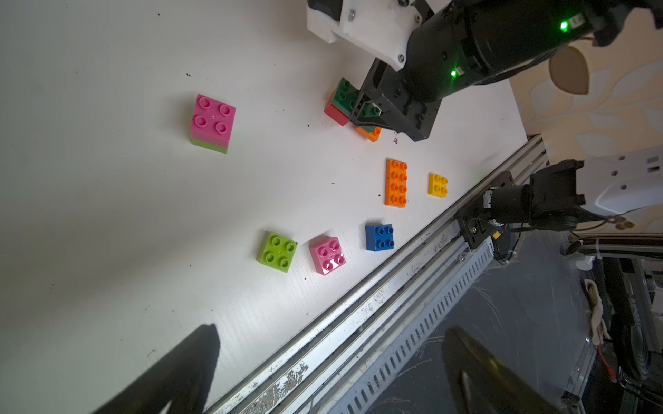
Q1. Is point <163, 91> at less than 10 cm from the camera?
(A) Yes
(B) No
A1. (B) No

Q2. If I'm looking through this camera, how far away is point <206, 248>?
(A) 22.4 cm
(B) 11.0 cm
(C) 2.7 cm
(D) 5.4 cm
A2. (A) 22.4 cm

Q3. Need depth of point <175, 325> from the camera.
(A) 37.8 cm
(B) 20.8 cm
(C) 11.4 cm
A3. (B) 20.8 cm

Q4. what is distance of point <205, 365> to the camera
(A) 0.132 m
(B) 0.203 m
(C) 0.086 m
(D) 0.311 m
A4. (C) 0.086 m

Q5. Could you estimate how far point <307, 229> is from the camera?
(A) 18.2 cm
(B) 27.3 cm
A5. (B) 27.3 cm

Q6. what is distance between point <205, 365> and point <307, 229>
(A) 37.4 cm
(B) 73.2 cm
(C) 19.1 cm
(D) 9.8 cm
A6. (C) 19.1 cm

